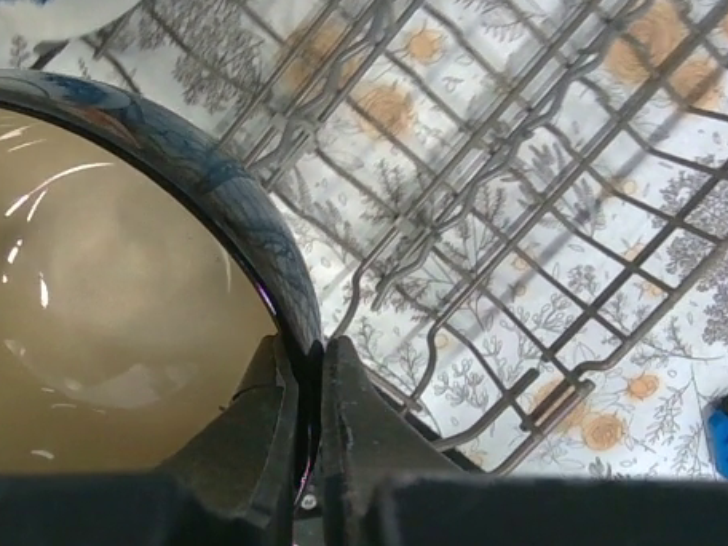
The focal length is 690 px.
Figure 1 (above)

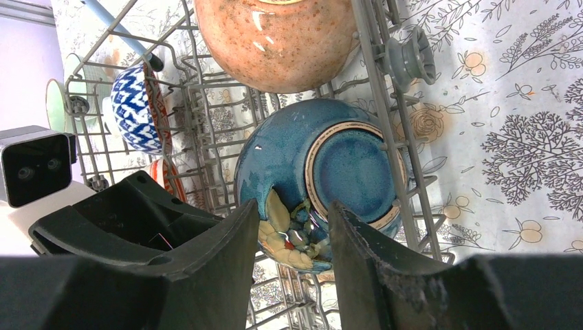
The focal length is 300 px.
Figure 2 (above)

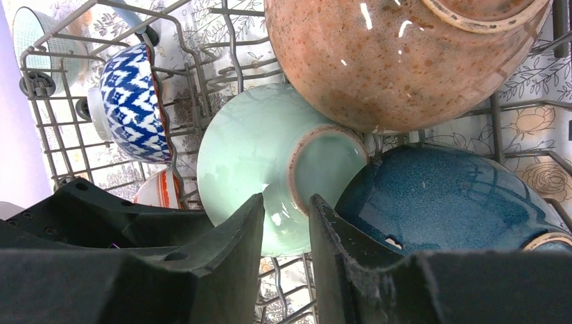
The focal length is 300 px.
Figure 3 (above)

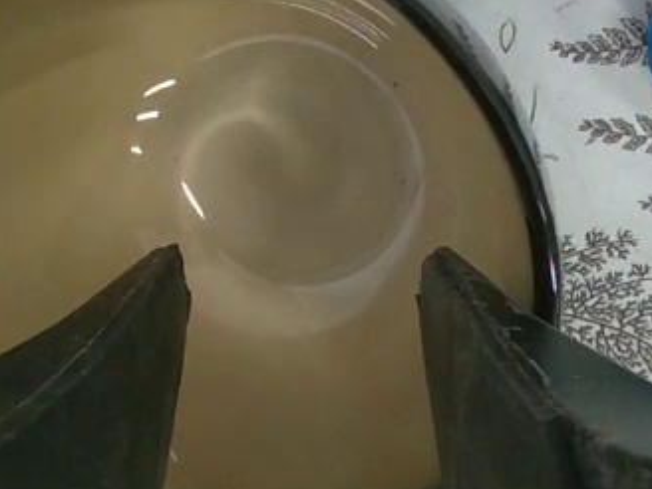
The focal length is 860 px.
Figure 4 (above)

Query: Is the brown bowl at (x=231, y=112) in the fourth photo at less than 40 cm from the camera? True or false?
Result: True.
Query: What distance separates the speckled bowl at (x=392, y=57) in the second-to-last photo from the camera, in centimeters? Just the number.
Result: 10.9
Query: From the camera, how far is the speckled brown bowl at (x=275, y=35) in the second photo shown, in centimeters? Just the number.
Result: 17.5
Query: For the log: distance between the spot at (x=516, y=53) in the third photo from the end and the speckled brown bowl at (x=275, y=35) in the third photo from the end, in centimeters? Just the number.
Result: 15.0
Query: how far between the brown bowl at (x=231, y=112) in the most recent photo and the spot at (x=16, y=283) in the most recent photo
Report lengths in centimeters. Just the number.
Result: 5.9
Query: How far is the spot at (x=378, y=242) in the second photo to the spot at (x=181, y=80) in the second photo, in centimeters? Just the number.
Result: 37.2
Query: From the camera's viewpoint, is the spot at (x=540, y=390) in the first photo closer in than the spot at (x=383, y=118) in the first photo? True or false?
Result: False.
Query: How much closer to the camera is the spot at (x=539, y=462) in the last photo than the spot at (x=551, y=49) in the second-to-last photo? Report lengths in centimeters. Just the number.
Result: 8.8
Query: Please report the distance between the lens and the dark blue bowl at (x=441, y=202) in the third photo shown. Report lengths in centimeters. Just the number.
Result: 11.5
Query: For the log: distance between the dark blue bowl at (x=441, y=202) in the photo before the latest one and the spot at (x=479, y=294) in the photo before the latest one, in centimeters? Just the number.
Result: 9.4
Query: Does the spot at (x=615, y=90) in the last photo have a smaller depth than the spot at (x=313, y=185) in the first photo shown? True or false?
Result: True.
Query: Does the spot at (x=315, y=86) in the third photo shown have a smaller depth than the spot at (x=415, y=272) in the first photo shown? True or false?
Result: True.
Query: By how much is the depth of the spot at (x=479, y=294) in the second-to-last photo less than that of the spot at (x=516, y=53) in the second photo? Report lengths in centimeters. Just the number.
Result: 15.3
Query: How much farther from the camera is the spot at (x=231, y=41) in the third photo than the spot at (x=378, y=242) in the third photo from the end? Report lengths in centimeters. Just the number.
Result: 16.2
